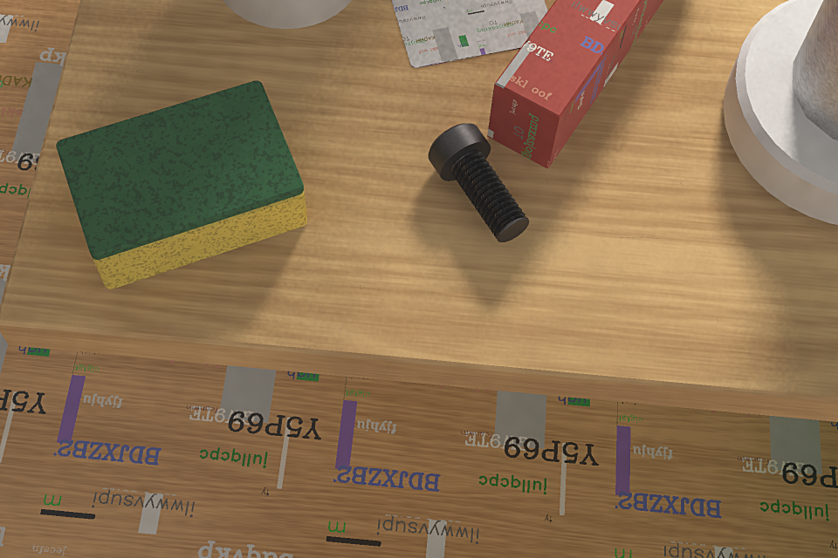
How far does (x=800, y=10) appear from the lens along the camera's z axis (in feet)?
2.25

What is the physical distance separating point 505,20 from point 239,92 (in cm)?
16.8

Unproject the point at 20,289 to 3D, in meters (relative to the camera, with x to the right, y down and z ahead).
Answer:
(-0.202, 0.006, 0.637)

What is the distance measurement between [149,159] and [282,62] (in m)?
0.11

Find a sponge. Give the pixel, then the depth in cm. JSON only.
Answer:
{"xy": [182, 183], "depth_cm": 62.1}

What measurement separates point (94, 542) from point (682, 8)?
85.8 centimetres

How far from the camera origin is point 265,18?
2.321 feet

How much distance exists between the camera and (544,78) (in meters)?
0.64

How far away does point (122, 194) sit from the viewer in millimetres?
617

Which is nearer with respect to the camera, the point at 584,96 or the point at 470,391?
the point at 584,96

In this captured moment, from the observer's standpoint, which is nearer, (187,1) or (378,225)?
(378,225)

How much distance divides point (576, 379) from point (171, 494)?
2.582 ft

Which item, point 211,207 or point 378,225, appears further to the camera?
point 378,225

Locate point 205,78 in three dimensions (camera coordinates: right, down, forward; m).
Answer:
(-0.118, -0.111, 0.697)

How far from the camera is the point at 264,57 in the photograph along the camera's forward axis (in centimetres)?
70.4

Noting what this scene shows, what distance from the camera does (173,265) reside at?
63.9 centimetres

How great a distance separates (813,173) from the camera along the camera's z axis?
63.9cm

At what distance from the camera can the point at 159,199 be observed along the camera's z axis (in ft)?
2.02
